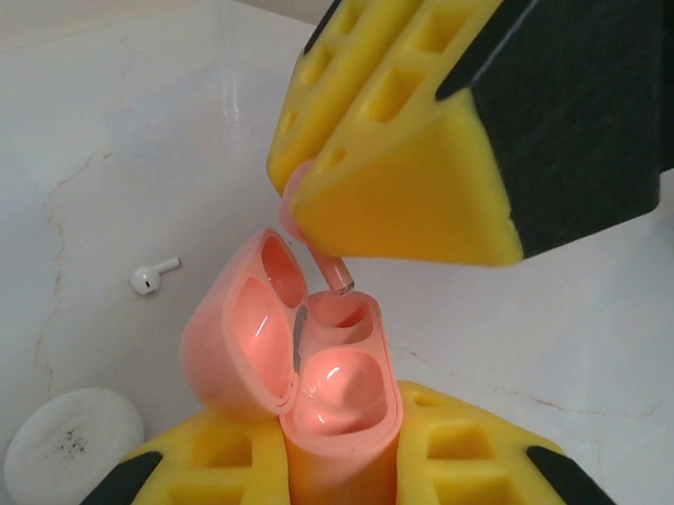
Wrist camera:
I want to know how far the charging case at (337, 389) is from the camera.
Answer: 7.7cm.
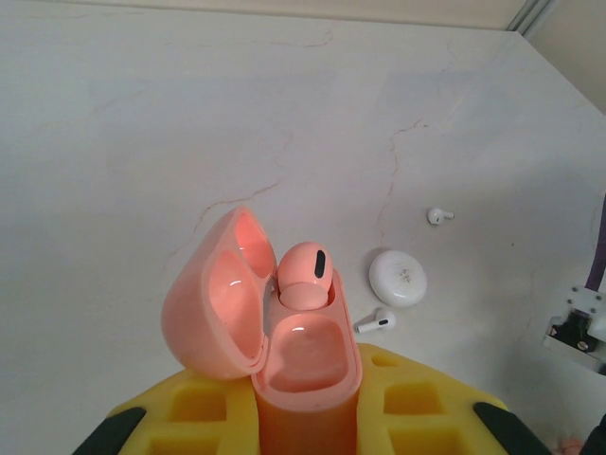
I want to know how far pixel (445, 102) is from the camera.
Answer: 50.6cm.
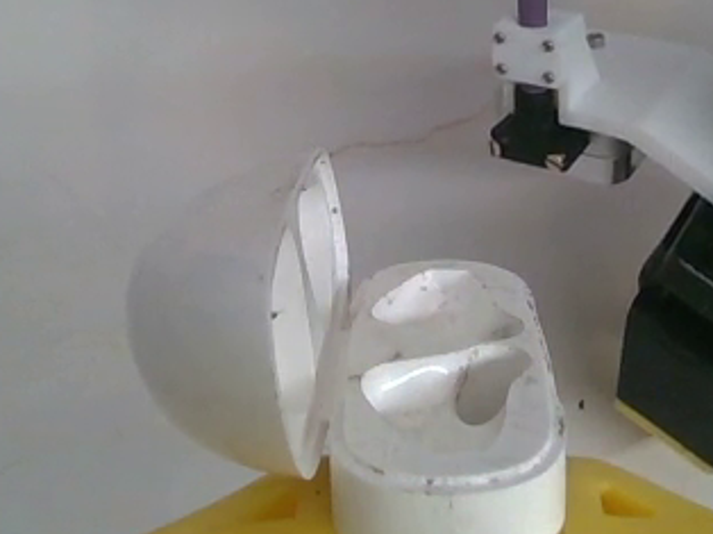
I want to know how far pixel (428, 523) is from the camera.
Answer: 6.9cm.
